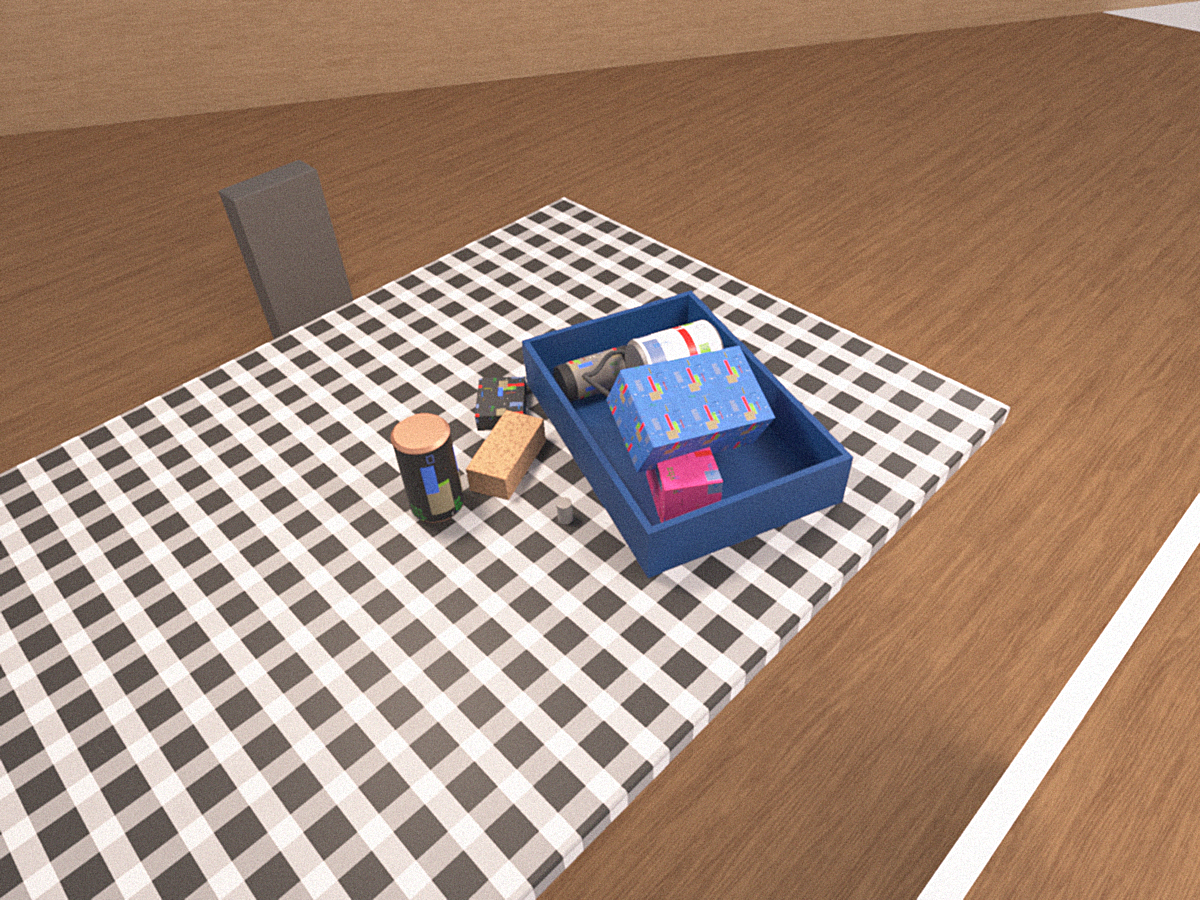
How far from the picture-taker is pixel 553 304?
133.1 centimetres

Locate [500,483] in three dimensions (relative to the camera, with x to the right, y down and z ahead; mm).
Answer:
(-119, 40, 1014)

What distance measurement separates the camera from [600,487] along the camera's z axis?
1.00 meters

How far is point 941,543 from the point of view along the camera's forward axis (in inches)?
73.85

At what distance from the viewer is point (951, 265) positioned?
2676mm

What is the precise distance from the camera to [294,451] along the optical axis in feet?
3.64

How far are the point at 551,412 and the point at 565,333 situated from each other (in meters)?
0.12

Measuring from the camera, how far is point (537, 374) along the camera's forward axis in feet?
3.67

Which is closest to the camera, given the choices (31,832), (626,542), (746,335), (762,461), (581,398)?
(31,832)

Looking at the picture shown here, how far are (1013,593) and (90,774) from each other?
1662 mm

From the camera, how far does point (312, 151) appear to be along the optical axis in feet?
11.32

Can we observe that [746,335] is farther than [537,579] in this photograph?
Yes

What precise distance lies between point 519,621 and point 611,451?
274 mm

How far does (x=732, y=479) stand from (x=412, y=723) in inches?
18.41

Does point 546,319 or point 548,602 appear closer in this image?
point 548,602

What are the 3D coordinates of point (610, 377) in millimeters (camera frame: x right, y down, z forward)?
(14, -97, 1137)

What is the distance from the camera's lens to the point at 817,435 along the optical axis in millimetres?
1001
